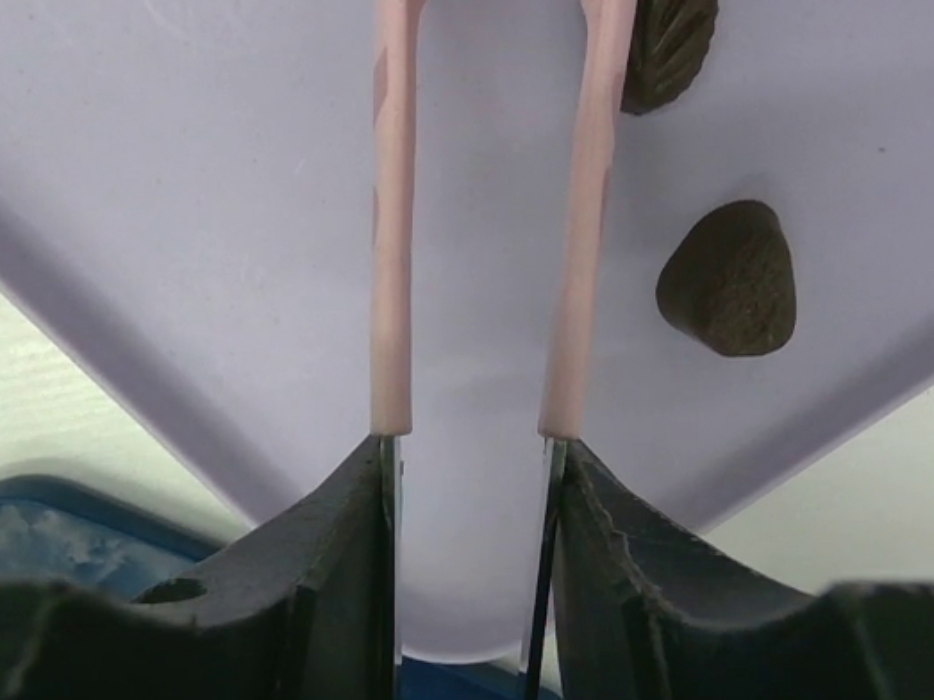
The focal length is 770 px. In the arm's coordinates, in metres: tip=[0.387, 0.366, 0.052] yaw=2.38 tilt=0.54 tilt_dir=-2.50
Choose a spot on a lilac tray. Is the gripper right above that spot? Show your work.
Lilac tray: at (91, 84)
Going straight down, the gripper lands at: (457, 373)
Gap right in the picture: about -0.073 m
Gap up in the picture: about 0.065 m
Picture right, in the arm's axes = (cos(yaw), sin(yaw)) = (cos(2.38), sin(2.38)) = (-0.724, 0.690)
Picture up, in the arm's axes = (-sin(yaw), cos(yaw)) = (-0.690, -0.724)
Move = gap right * picture right + gap up * picture up = -0.073 * (-0.724, 0.690) + 0.065 * (-0.690, -0.724) = (0.008, -0.097) m
New position = tip + move = (0.387, 0.366) + (0.008, -0.097) = (0.395, 0.269) m
Distance to move = sqrt(0.008^2 + (-0.097)^2) = 0.097 m
Lined up (within 0.02 m)? 0.097 >= 0.02, so no
